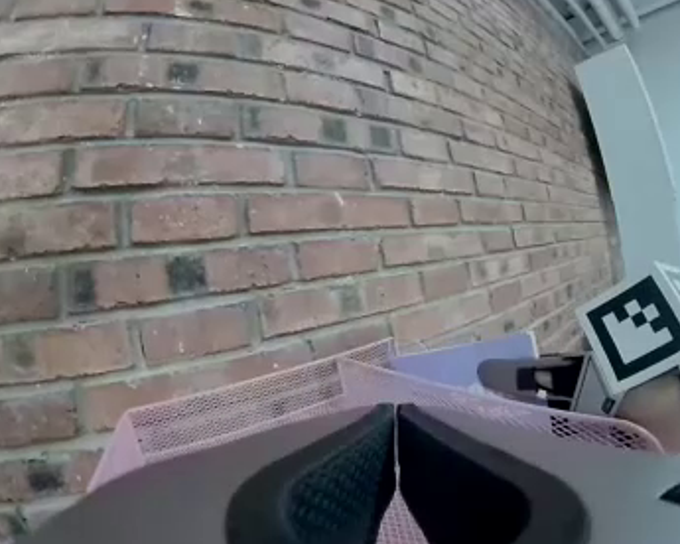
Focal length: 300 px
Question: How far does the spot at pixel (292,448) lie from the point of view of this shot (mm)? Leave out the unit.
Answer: 79

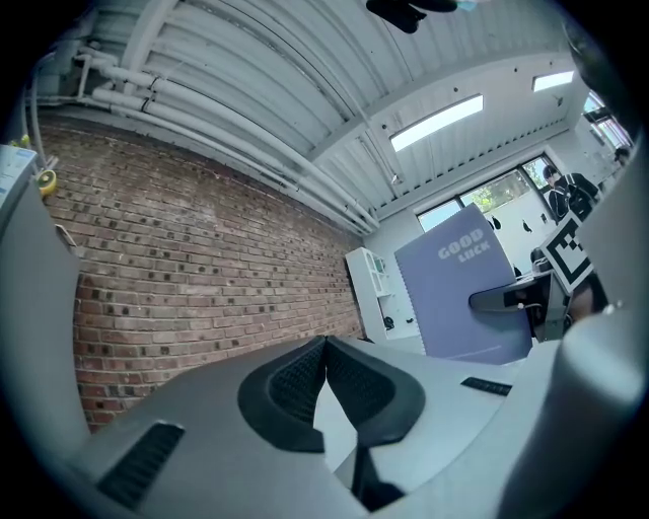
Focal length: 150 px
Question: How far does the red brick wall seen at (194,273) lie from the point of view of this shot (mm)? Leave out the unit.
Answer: 678

